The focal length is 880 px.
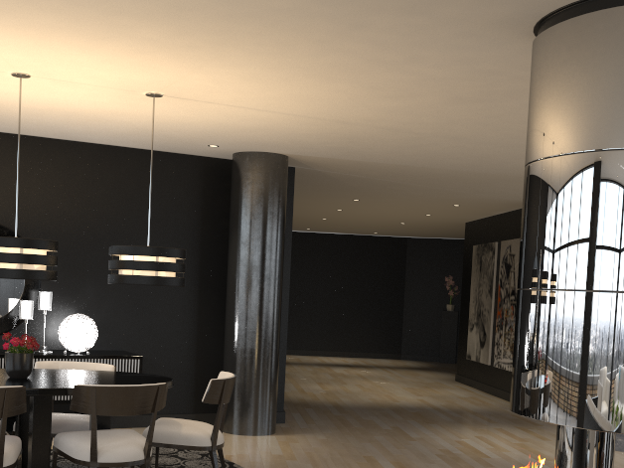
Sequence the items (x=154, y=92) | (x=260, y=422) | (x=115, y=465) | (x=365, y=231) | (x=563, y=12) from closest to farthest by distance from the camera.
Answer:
(x=563, y=12) → (x=115, y=465) → (x=154, y=92) → (x=260, y=422) → (x=365, y=231)

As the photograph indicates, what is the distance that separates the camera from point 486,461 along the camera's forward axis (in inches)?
301

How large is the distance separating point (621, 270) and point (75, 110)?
458 centimetres

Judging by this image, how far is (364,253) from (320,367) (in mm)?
3817

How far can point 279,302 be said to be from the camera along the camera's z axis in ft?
28.2

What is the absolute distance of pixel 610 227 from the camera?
376 cm

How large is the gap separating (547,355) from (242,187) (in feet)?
16.4

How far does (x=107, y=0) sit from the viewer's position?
4217 mm

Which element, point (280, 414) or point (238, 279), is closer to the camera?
point (238, 279)

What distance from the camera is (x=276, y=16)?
14.3 ft

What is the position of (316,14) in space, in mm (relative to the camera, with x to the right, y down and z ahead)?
(18, -1028, 4309)

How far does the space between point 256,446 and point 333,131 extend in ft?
9.39

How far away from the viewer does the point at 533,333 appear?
159 inches

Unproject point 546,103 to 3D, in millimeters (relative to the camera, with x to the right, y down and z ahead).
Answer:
(1060, -579, 4111)

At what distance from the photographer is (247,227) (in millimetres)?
8469

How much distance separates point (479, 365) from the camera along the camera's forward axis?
45.6 ft

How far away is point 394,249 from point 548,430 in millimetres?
10163

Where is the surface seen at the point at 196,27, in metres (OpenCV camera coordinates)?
(-0.59, -1.04, 4.59)

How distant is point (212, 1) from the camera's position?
4.18 m

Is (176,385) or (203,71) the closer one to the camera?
(203,71)

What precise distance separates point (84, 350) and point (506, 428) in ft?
15.7

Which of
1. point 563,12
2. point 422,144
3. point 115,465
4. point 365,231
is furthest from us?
point 365,231

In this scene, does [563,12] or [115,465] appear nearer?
[563,12]
